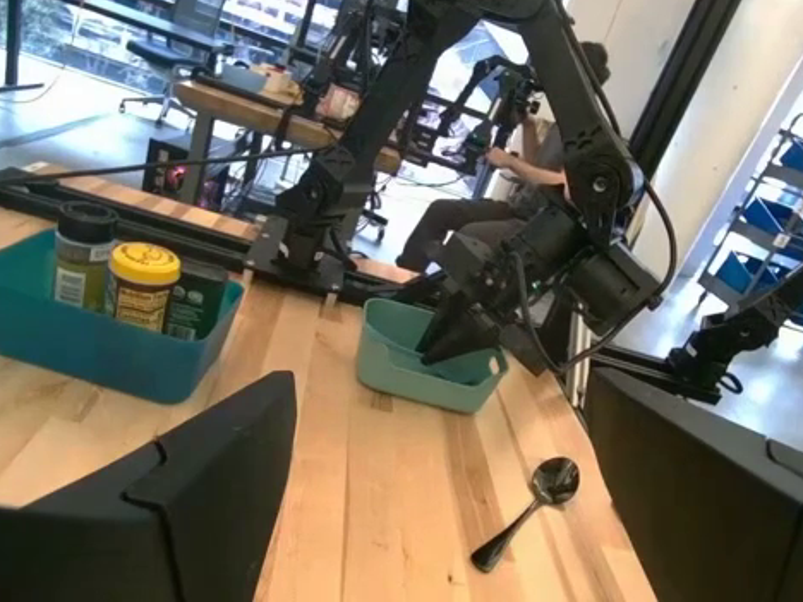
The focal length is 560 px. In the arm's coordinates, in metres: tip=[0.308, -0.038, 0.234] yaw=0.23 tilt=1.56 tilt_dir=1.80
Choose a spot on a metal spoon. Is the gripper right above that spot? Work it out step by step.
Metal spoon: pixel (555, 482)
Spot straight below the gripper: below the picture
Offset right in the picture ~ 0.208 m
Offset up in the picture ~ 0.316 m
Picture right, in the arm's axes = (cos(yaw), sin(yaw)) = (cos(0.23), sin(0.23)) = (0.974, 0.228)
Picture up, in the arm's axes = (-sin(yaw), cos(yaw)) = (-0.228, 0.974)
Move = offset right * picture right + offset up * picture up = 0.208 * (0.974, 0.228) + 0.316 * (-0.228, 0.974) = (0.131, 0.355) m
Goal = tip + move = (0.308, -0.038) + (0.131, 0.355) = (0.439, 0.317) m
Length of the move = sqrt(0.131**2 + 0.355**2) = 0.378 m
Lined up (within 0.02 m)? 0.378 >= 0.02, so no
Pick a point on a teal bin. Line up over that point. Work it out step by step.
Teal bin: pixel (150, 364)
Spot straight below the gripper: below the picture
Offset right in the picture ~ -0.149 m
Offset up in the picture ~ 0.284 m
Picture right, in the arm's axes = (cos(yaw), sin(yaw)) = (cos(0.23), sin(0.23)) = (0.974, 0.228)
Picture up, in the arm's axes = (-sin(yaw), cos(yaw)) = (-0.228, 0.974)
Move = offset right * picture right + offset up * picture up = -0.149 * (0.974, 0.228) + 0.284 * (-0.228, 0.974) = (-0.210, 0.243) m
Goal = tip + move = (0.308, -0.038) + (-0.210, 0.243) = (0.098, 0.205) m
Length of the move = sqrt((-0.210)**2 + 0.243**2) = 0.321 m
Lined up before moving (within 0.02 m)? 0.321 >= 0.02, so no
